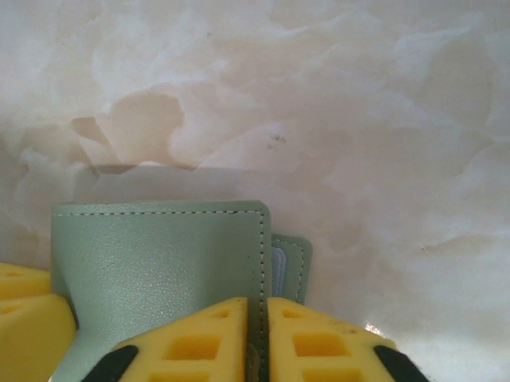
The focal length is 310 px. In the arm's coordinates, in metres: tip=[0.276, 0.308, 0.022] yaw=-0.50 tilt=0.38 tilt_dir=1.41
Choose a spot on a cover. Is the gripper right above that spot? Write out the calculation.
Cover: at (159, 263)
Spot straight below the gripper: (262, 293)
Offset right in the picture ≈ -0.030 m
Offset up in the picture ≈ 0.015 m
Picture right, in the arm's axes = (cos(yaw), sin(yaw)) = (cos(-0.50), sin(-0.50)) = (0.878, -0.479)
Picture up, in the arm's axes = (-sin(yaw), cos(yaw)) = (0.479, 0.878)
Move = offset right · picture right + offset up · picture up = -0.030 · (0.878, -0.479) + 0.015 · (0.479, 0.878) = (-0.019, 0.028) m
Goal = tip + move = (0.276, 0.308) + (-0.019, 0.028) = (0.257, 0.336) m
Distance to move = √((-0.019)² + 0.028²) = 0.034 m
Lined up (within 0.02 m)? 0.034 ≥ 0.02, so no
